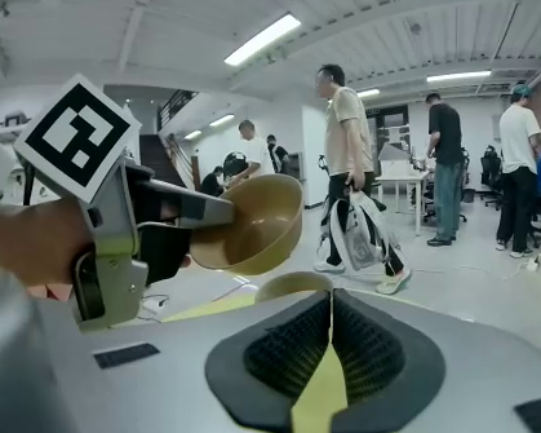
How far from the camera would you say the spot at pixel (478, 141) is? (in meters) 2.914 meters
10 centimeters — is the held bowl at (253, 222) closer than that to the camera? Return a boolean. False
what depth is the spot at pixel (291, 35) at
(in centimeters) 225.5 centimeters
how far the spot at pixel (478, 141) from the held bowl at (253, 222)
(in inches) 240.4 inches
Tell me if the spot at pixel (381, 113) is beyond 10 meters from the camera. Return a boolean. False
